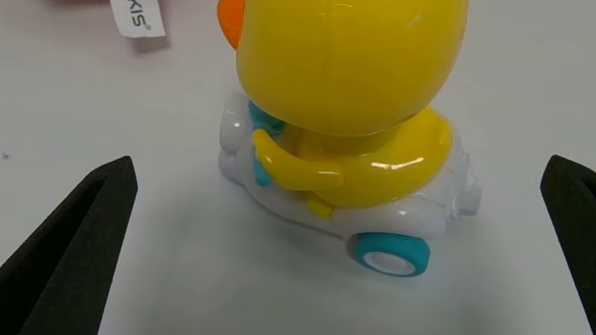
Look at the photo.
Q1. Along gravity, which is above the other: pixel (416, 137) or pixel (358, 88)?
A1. Pixel (358, 88).

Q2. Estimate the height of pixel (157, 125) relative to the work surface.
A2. 0.000 metres.

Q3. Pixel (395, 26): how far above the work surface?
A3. 0.104 metres.

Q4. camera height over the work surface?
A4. 0.183 metres.

